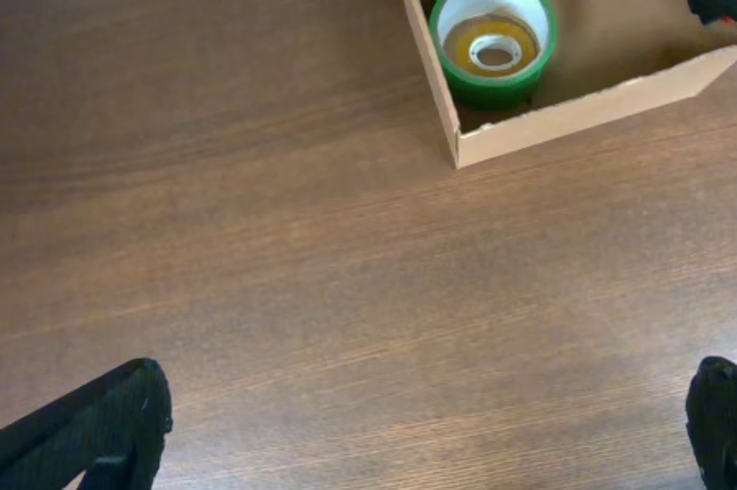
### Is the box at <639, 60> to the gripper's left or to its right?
The answer is right.

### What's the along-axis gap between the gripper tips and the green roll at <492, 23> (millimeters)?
It's 358mm.

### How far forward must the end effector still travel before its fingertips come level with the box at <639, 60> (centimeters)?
Approximately 35.3cm.

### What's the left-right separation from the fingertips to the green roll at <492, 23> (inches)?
My estimate is 1.8in right.

